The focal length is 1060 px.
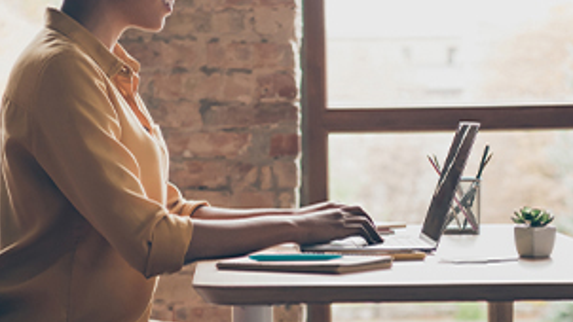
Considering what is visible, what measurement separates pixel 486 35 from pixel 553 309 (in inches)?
32.8

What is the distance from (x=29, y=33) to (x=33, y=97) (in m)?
1.66

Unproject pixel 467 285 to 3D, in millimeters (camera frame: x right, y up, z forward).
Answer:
(244, -167, 1411)

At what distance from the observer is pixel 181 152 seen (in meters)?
2.96

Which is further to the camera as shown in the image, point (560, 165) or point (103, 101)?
point (560, 165)

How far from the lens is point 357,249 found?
5.74 ft

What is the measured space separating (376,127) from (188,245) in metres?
1.61

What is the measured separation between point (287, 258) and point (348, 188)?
152 centimetres

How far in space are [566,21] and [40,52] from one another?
1920 mm

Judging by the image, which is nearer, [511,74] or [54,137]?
[54,137]

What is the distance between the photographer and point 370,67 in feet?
10.2

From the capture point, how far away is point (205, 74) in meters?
2.96

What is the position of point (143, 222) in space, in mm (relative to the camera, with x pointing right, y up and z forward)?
(-201, -87, 1511)

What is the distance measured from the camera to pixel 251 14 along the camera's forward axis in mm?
2943

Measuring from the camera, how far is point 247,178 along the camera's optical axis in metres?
2.96

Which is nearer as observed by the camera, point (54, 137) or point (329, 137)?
point (54, 137)

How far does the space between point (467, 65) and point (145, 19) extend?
1527mm

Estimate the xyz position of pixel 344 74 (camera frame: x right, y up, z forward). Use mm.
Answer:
(172, 255, 3124)

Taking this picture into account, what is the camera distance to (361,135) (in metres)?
3.11

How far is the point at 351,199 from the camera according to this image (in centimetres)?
313

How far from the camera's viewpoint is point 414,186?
10.2ft
